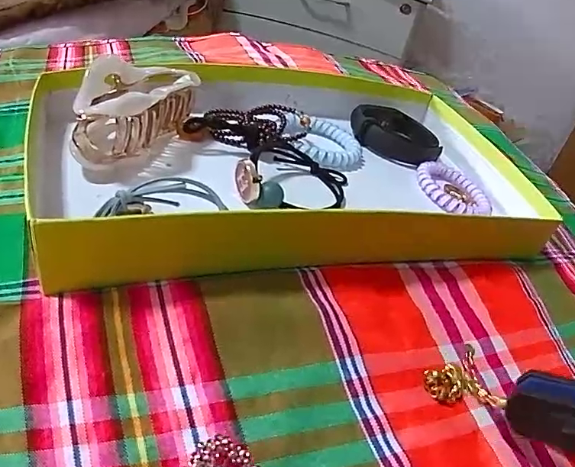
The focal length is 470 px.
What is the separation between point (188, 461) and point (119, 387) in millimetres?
33

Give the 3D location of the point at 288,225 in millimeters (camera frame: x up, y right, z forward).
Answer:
(3, 0, 176)

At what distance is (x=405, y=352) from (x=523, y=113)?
4.683 ft

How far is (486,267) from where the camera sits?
244 millimetres

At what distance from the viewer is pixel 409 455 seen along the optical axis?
14.5 centimetres

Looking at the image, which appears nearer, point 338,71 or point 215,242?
point 215,242

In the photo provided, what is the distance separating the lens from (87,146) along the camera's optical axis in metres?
0.206

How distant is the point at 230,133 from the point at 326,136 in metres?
0.068

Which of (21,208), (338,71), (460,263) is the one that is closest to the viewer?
(21,208)

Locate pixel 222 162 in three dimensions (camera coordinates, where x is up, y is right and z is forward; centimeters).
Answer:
(3.9, -3.3, 24.7)

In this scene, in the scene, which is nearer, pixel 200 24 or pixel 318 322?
pixel 318 322

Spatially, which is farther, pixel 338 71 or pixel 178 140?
pixel 338 71

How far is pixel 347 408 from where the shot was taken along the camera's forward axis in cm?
15.4

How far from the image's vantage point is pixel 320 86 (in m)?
0.318

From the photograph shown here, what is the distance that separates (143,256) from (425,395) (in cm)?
11.8

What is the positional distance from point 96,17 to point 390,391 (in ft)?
2.043

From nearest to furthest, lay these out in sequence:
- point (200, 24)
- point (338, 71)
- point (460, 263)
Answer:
point (460, 263)
point (338, 71)
point (200, 24)

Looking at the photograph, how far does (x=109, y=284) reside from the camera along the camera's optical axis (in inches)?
6.47

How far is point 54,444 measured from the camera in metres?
0.115

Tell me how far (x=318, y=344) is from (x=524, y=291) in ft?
0.470

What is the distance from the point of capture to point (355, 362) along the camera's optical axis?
16.9 centimetres

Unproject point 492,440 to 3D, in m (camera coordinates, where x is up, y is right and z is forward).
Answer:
(-0.075, 0.083, 0.159)

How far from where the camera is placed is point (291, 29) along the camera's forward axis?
0.927 metres
